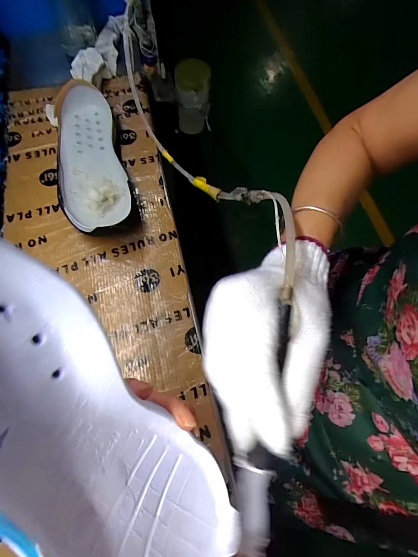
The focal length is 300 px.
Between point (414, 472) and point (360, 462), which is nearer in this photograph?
point (414, 472)

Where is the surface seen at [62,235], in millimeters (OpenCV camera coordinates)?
(-202, -59, 419)

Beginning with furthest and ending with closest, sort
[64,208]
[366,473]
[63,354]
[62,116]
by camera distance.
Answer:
[62,116]
[64,208]
[366,473]
[63,354]

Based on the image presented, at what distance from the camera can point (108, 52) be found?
54.0cm

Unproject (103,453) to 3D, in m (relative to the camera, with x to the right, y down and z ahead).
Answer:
(-0.057, 0.095, 0.165)

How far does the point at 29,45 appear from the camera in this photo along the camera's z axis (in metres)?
0.62

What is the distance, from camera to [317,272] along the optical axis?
0.776 ft

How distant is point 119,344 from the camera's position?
36.3 centimetres

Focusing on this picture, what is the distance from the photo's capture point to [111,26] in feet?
1.88

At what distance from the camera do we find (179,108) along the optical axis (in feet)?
2.17

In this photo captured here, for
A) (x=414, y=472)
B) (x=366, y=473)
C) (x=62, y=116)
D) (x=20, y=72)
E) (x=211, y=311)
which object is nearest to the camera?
(x=211, y=311)

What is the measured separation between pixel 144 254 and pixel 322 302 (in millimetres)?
269

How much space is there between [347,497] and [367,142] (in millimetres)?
379

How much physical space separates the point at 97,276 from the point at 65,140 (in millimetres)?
225

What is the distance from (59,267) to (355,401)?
1.270 feet

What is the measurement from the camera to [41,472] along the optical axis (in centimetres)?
13.4

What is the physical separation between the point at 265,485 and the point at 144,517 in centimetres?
7.4

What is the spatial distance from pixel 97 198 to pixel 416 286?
0.36 metres

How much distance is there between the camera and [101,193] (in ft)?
1.29

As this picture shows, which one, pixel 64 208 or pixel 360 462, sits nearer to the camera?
pixel 360 462

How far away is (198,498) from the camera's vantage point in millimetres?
214

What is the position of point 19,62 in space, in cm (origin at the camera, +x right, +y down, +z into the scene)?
(-41.8, -47.7, 66.5)

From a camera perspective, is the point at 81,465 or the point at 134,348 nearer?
the point at 81,465
